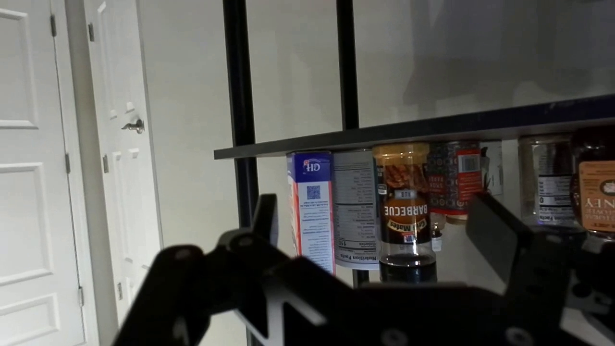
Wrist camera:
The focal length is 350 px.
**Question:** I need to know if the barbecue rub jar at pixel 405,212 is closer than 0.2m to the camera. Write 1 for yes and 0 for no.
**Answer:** 0

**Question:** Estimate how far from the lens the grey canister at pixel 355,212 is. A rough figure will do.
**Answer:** approx. 0.4m

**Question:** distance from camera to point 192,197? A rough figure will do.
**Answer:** approx. 1.4m

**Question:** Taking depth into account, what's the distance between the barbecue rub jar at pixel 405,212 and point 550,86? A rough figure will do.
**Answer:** approx. 0.4m

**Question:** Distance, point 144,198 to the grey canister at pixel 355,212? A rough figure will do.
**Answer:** approx. 1.5m

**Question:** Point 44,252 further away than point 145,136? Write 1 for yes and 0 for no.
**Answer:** 1

